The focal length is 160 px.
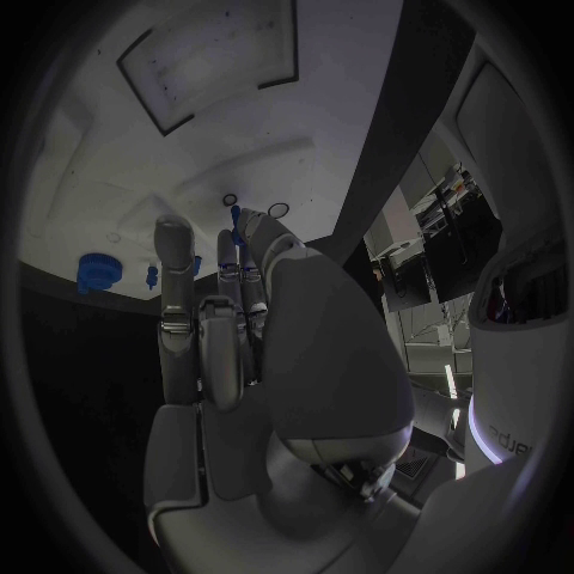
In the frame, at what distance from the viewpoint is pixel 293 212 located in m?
0.169

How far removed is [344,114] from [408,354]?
146.06 inches

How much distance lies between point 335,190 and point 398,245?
4.682 feet

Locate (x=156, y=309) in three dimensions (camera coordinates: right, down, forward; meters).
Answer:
(-0.326, 0.047, 0.336)

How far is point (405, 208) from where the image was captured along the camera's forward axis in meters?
1.189

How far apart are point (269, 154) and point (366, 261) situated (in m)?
1.372

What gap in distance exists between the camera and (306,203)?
6.39 inches

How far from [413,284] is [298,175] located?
157.2 centimetres

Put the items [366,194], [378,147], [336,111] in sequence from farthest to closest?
[366,194]
[378,147]
[336,111]

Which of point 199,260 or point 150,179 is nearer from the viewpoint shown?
point 150,179

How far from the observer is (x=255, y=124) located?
8.0 centimetres

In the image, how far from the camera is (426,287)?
1.067 metres

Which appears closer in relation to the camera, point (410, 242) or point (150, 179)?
point (150, 179)

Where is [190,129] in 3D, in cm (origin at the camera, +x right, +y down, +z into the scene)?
(-5.4, -7.4, 6.8)

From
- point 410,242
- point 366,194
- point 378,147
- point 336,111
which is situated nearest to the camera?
point 336,111

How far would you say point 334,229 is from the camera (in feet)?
0.802

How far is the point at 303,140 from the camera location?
0.319 feet

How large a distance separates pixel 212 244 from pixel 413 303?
159.0cm

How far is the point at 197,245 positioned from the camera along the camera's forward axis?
0.167 meters

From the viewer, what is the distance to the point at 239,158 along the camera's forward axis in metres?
0.096

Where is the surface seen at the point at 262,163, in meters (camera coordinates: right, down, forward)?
(-0.015, -0.071, 0.102)

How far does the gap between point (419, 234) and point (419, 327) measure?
77.83 inches
